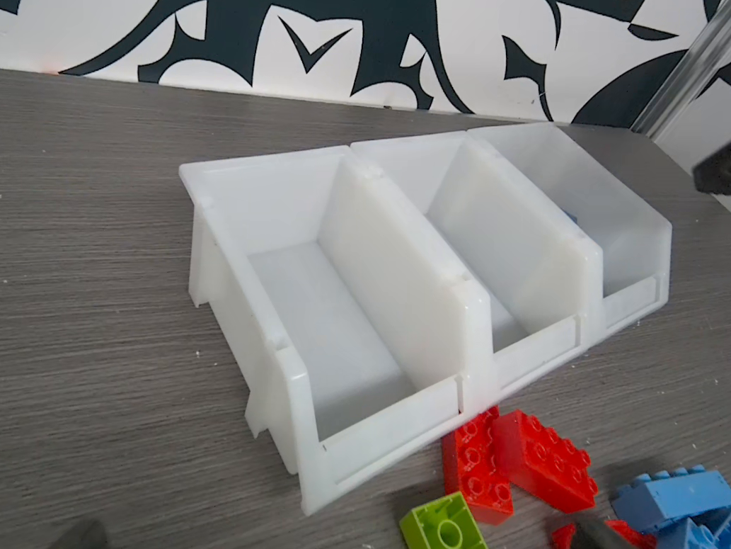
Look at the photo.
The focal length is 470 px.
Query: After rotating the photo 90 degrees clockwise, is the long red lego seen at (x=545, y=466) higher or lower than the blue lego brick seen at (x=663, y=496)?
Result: higher
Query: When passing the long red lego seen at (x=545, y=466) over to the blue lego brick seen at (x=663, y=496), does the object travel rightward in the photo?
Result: yes
